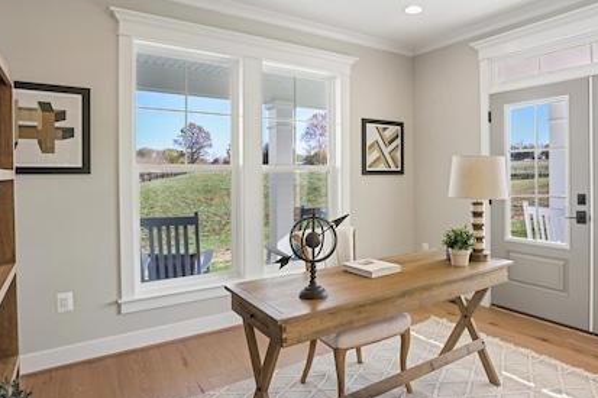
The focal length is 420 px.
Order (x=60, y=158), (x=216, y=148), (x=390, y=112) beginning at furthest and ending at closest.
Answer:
(x=390, y=112), (x=216, y=148), (x=60, y=158)

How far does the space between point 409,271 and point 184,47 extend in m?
2.42

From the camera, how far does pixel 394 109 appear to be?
14.4 feet

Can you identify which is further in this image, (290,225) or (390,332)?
(290,225)

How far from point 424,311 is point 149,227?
2479 mm

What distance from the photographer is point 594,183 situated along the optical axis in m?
2.90

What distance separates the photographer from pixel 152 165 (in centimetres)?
339

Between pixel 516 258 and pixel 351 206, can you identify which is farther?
pixel 351 206

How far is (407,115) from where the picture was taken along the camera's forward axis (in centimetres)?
448

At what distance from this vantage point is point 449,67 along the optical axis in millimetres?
4043

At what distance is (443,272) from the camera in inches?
85.7

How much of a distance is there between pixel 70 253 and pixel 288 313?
6.65 ft

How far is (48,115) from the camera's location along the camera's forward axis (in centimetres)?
297

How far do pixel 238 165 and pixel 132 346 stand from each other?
1550 mm

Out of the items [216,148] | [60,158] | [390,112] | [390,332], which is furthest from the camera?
[390,112]

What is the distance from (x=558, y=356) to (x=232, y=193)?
109 inches

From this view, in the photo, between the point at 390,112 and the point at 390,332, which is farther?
the point at 390,112

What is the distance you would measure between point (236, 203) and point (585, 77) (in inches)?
117

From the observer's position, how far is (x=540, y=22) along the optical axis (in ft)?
10.3

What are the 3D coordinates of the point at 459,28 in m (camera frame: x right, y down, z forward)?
(1.54, -1.64, 3.78)

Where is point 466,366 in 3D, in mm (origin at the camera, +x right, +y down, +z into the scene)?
(1099, 1092, 2646)

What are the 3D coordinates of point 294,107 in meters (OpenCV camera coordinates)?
(-0.02, -0.87, 3.98)

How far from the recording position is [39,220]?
2.98 m
